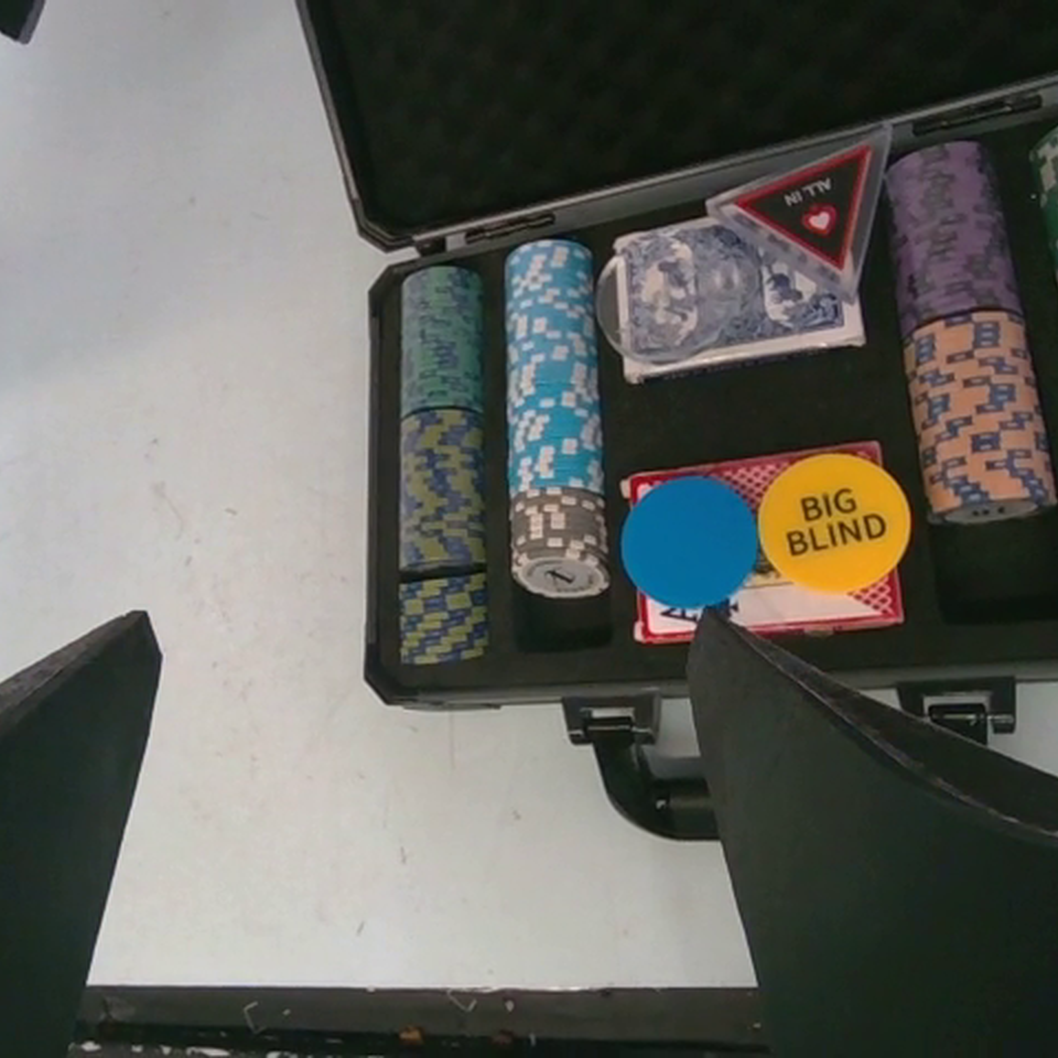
Prompt: How wide does the hand have to open to take the blue button at [691, 530]? Report lengths in cm. Format: JSON
Response: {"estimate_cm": 4.9}

Prompt: How much distance separates the camera from the yellow BIG BLIND button at [832, 508]? Report lengths in cm. Format: JSON
Response: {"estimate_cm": 33.4}

Prompt: Distance of the blue button at [691, 530] relative to the yellow BIG BLIND button at [832, 508]? Report lengths in cm. Format: JSON
Response: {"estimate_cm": 4.9}

Prompt: Depth of the blue button at [691, 530] from the viewer? Report lengths in cm. Format: JSON
Response: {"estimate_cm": 35.4}

